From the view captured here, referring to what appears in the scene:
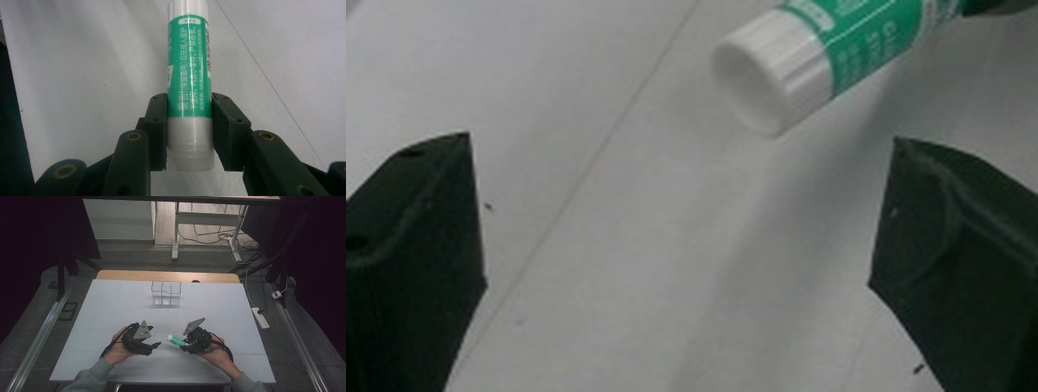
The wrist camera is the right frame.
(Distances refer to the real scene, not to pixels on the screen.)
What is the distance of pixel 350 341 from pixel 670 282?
10.8cm

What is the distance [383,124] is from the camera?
8.51 inches

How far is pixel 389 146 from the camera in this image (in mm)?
211

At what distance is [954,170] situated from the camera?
0.328ft

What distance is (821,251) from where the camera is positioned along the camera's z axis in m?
0.179

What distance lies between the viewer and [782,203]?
0.615ft

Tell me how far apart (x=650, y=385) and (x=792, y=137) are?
0.084 meters

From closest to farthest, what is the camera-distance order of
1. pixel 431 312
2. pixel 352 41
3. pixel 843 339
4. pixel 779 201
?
pixel 431 312 → pixel 843 339 → pixel 779 201 → pixel 352 41

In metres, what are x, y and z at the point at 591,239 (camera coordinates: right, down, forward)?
(-0.029, 0.013, 0.187)

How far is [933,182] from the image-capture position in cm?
9.9

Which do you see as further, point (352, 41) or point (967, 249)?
point (352, 41)

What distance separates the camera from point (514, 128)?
0.210m

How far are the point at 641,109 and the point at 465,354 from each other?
0.091 meters

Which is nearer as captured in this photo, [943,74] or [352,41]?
[943,74]

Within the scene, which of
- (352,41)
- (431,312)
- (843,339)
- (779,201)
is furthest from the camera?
(352,41)

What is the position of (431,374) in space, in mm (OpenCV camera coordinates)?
(-36, 25, 86)

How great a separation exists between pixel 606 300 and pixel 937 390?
0.085 m

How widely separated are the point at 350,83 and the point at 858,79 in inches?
6.94

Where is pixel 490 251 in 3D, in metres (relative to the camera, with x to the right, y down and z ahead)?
(-0.059, 0.016, 0.188)

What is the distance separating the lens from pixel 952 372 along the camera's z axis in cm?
9.4

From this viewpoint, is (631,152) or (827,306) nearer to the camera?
(827,306)

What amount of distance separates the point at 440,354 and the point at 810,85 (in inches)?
3.60

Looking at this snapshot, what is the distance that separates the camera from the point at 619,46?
223mm
